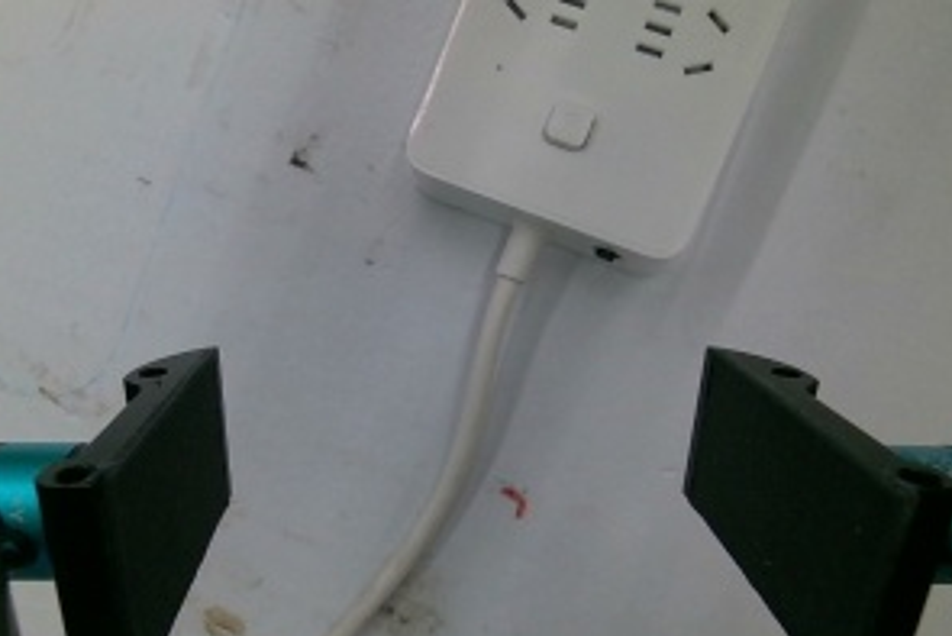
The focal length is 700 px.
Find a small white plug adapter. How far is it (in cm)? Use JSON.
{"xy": [585, 104], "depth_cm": 19.6}
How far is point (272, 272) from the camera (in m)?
0.242
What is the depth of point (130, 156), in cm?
25.0
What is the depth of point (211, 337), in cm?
24.6
